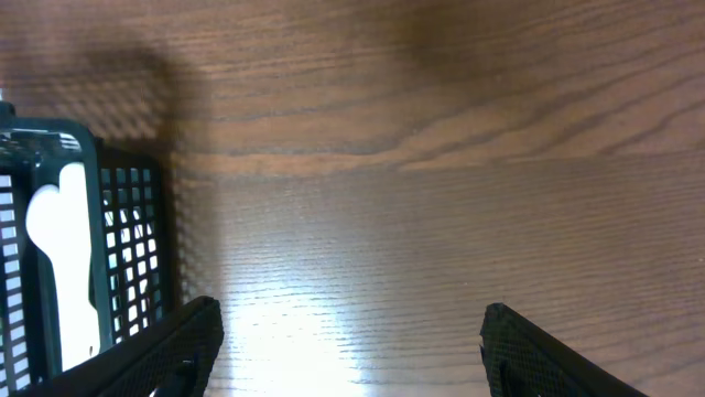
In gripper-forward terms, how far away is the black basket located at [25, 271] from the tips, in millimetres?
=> Around 142 millimetres.
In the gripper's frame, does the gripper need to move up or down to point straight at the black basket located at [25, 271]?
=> Down.
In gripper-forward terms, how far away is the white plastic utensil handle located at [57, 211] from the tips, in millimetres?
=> Around 160 millimetres.
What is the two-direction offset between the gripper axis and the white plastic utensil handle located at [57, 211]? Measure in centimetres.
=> 21.6 centimetres left, 4.7 centimetres down.
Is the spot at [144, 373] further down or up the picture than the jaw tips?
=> Down.
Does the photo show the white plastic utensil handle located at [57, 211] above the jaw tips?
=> Yes.
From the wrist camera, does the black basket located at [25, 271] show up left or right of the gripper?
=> Left.
